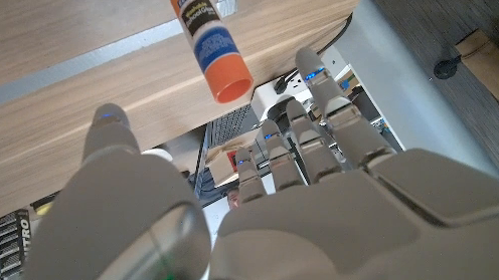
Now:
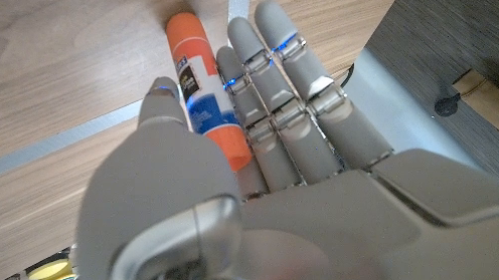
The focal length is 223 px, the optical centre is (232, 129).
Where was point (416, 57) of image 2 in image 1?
[423, 14]
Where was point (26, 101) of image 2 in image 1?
[13, 29]
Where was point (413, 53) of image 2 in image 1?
[422, 10]
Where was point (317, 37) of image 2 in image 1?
out of view
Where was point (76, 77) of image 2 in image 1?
[62, 5]
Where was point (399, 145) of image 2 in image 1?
[393, 106]
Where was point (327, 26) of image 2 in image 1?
out of view
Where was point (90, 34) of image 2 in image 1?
out of view
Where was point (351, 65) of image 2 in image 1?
[350, 15]
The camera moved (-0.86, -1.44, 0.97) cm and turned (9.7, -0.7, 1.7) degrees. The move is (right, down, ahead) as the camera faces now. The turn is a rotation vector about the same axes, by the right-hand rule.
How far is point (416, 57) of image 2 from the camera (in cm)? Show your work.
Same point in image 1: (423, 14)
Lens distortion: small, but non-square pixels can throw off triangulation
Depth by eye ≈ 119.7 cm
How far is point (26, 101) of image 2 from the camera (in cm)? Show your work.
Same point in image 1: (13, 29)
Lens distortion: small, but non-square pixels can throw off triangulation
Depth by eye ≈ 15.3 cm
